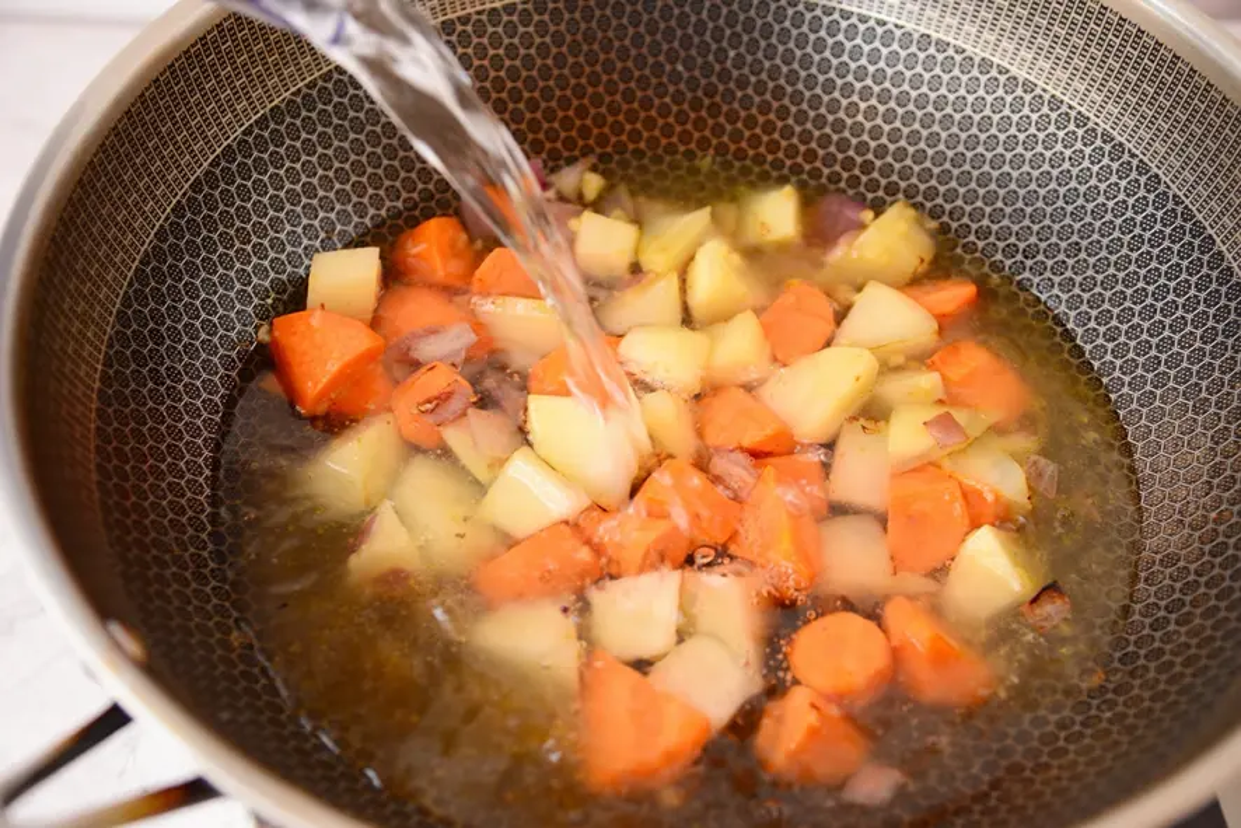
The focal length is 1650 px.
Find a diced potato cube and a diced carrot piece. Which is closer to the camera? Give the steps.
Diced potato cube: at (821, 391), depth ≈ 39.9 cm
Diced carrot piece: at (633, 729), depth ≈ 35.0 cm
Compare the depths: 35.0 < 39.9
Closer: diced carrot piece
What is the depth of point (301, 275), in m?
0.43
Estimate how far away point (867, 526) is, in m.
0.39
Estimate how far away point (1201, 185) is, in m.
0.40
